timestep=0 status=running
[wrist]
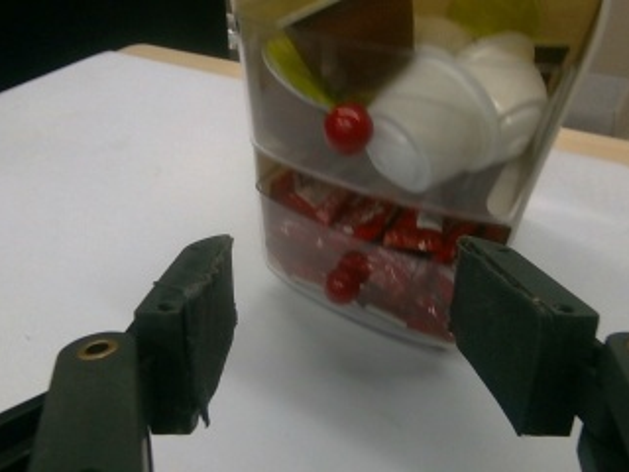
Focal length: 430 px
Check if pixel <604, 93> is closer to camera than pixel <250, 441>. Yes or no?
no
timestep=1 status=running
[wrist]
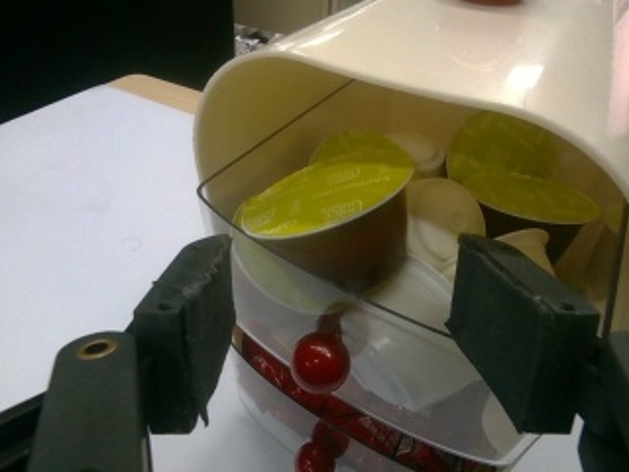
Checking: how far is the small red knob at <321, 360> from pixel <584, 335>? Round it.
5 cm
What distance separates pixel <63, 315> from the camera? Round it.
29 cm
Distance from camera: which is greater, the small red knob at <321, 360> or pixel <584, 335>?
the small red knob at <321, 360>
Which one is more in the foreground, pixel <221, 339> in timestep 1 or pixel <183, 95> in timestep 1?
pixel <221, 339> in timestep 1
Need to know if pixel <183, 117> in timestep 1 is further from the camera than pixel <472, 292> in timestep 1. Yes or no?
yes
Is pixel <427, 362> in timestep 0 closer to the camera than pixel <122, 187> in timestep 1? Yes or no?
yes
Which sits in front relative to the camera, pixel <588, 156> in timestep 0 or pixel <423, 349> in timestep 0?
pixel <423, 349> in timestep 0
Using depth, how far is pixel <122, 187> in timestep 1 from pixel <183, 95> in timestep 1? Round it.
23 cm
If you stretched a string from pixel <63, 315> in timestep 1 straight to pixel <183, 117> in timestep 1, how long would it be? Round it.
30 cm
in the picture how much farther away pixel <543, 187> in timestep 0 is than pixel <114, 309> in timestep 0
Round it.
9 cm
